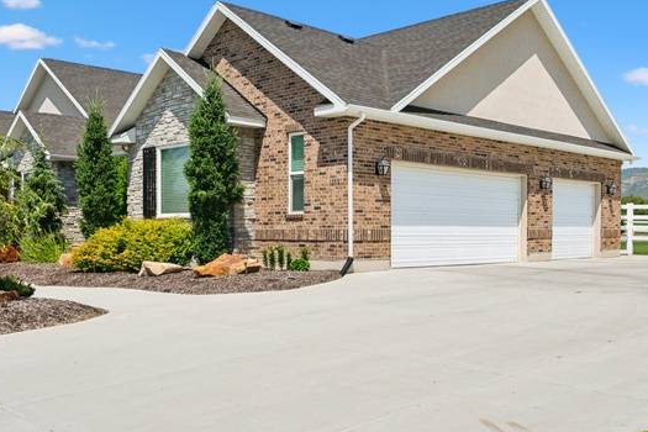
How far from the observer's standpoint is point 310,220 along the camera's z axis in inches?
620

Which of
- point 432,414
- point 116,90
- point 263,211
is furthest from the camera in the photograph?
point 116,90

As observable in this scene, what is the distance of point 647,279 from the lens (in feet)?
44.1

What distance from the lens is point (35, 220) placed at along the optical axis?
17.7 m

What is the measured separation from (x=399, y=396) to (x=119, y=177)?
1592 centimetres

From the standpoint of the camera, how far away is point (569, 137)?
20.5 metres

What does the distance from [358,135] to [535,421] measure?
10.4 m

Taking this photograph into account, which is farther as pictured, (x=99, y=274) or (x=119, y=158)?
(x=119, y=158)

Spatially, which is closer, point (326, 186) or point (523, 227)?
point (326, 186)

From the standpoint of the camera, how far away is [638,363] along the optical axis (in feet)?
21.6

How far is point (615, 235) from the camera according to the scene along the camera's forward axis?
74.4ft

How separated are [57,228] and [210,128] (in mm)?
8662

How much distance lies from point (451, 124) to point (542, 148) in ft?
14.4

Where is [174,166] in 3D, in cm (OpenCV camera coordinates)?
(-380, -135, 1889)

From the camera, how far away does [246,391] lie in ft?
20.5

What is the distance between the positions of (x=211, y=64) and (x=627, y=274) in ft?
38.1

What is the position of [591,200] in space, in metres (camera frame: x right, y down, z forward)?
(8.59, -0.48, 21.74)

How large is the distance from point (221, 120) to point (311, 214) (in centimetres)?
302

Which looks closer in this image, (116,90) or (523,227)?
(523,227)

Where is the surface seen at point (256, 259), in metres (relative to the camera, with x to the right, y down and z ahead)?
(-1.43, 0.92, 15.95)

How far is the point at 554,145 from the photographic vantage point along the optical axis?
18931mm

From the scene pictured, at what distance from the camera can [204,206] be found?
1652 centimetres

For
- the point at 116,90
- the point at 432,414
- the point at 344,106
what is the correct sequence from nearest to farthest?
1. the point at 432,414
2. the point at 344,106
3. the point at 116,90
